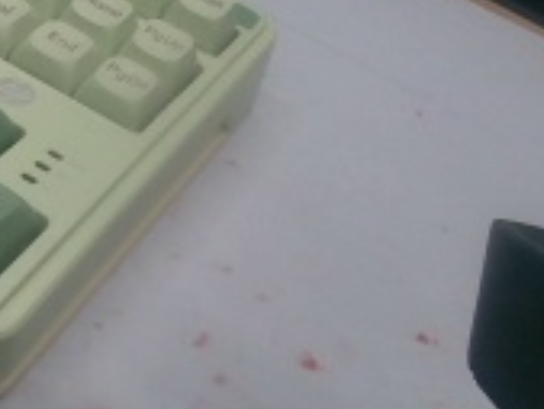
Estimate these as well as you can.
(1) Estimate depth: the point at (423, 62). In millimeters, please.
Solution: 342
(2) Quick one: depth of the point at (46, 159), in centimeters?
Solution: 14.9
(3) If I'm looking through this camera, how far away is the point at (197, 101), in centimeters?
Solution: 18.4
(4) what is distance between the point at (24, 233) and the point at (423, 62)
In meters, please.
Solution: 0.252
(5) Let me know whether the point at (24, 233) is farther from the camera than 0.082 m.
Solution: yes
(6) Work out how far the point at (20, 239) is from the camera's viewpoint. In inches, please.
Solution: 5.1
